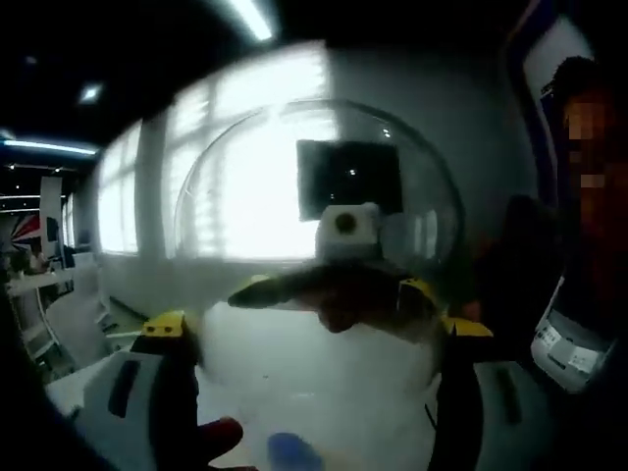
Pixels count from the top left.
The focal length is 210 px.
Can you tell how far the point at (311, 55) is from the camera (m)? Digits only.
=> 1.35
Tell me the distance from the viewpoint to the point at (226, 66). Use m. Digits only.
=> 1.52
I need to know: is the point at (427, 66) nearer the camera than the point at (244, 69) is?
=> yep
